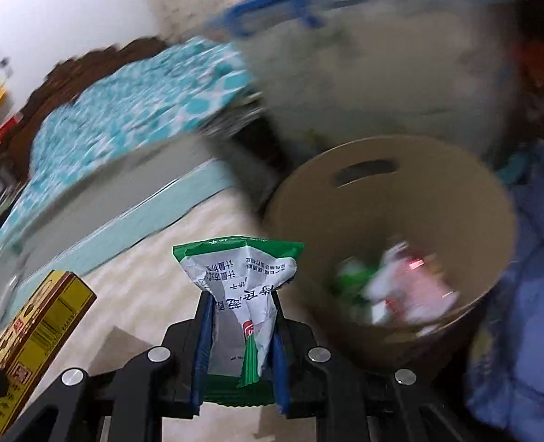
1. The point at 471,177 — depth in cm? Format: JSON
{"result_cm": 22.2}
2. Please report the distance between the lens and the point at 311,358. [cm] Format: JSON
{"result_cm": 7.6}
3. How far from the camera would you say the point at 429,63 is in cm? Format: JSON
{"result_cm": 20.4}
4. How far off is the point at 39,90 from whoever took this picture in cm? Format: JSON
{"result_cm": 147.1}
5. camera to the point at 53,135 distance pls
[cm] Format: JSON
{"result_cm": 144.5}
6. Give the depth of the point at 342,153 relative to the camera. [cm] Format: JSON
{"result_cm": 29.4}
7. How far would I have to move to get from the point at 39,90 to the point at 342,153 in a straight line in cm? Format: JSON
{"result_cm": 239.0}
